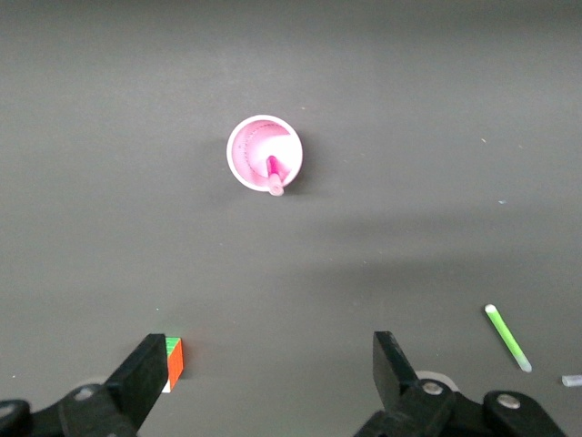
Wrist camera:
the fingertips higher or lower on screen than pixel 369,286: lower
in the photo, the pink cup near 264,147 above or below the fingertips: above
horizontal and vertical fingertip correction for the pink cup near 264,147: left 3.4 centimetres and up 13.9 centimetres
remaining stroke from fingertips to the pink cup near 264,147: 36.5 centimetres
